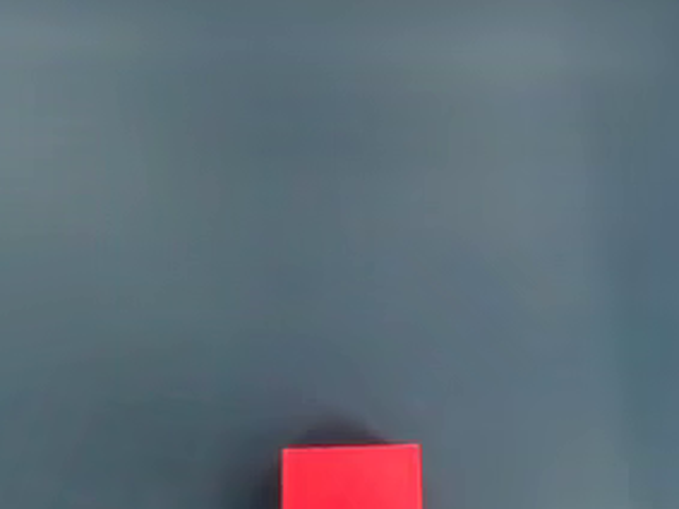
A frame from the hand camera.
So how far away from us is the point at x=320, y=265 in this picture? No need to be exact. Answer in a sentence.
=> The point at x=320, y=265 appears at a camera distance of 22 cm.
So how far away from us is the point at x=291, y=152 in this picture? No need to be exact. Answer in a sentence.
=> The point at x=291, y=152 appears at a camera distance of 24 cm.
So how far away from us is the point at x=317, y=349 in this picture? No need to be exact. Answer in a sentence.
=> The point at x=317, y=349 appears at a camera distance of 21 cm.
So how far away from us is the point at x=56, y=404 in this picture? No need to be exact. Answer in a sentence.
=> The point at x=56, y=404 appears at a camera distance of 20 cm.
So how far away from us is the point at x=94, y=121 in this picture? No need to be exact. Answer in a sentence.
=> The point at x=94, y=121 appears at a camera distance of 23 cm.
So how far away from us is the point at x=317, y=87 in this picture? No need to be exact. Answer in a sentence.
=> The point at x=317, y=87 appears at a camera distance of 24 cm.
